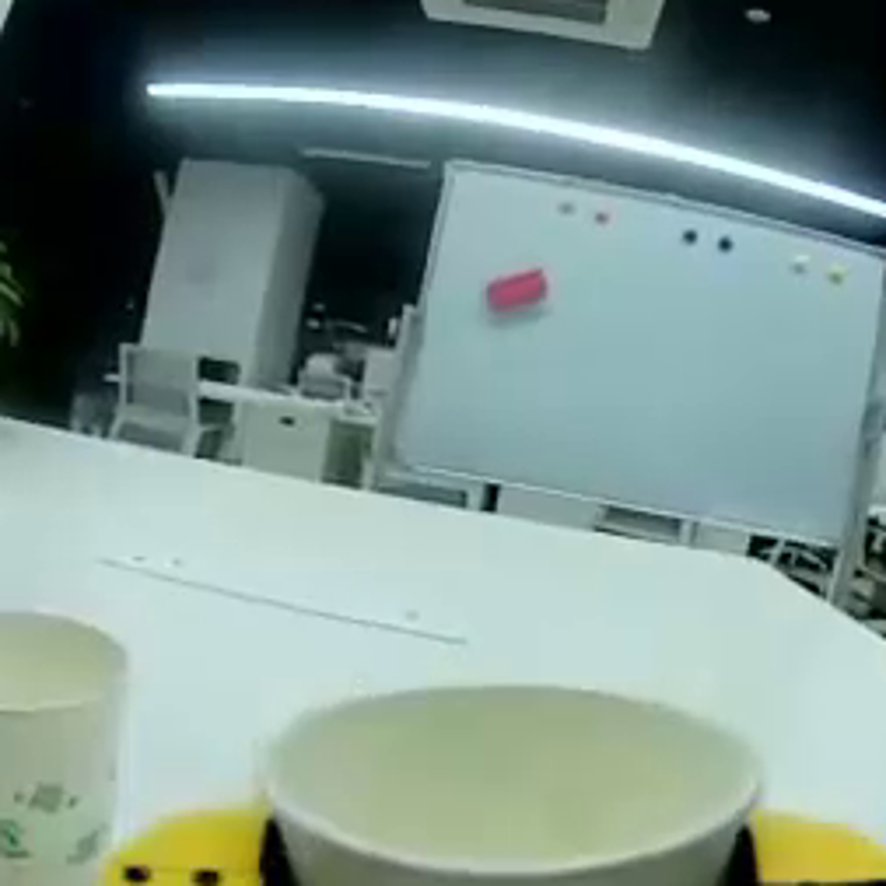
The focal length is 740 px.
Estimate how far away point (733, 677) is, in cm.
53.8
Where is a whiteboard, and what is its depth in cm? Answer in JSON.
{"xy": [681, 372], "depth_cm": 131.3}
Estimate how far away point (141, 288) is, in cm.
517.9
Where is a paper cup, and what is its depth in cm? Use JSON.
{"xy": [29, 772], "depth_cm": 14.9}
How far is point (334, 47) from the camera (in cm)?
327.5
